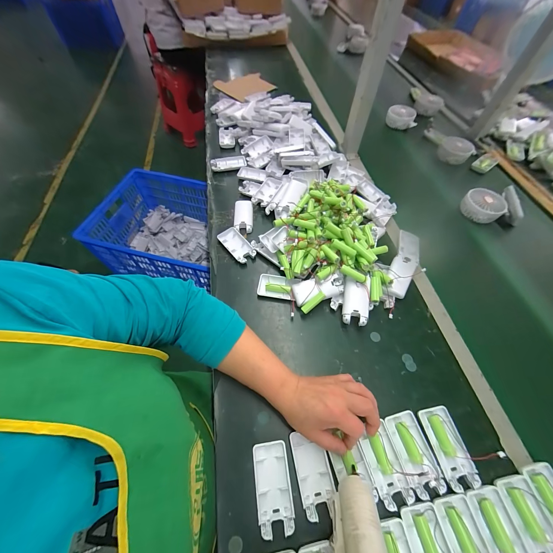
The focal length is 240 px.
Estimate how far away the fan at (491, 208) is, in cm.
56.7
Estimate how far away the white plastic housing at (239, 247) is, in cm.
52.2
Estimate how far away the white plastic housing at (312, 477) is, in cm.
32.4
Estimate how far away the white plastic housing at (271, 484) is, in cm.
31.3
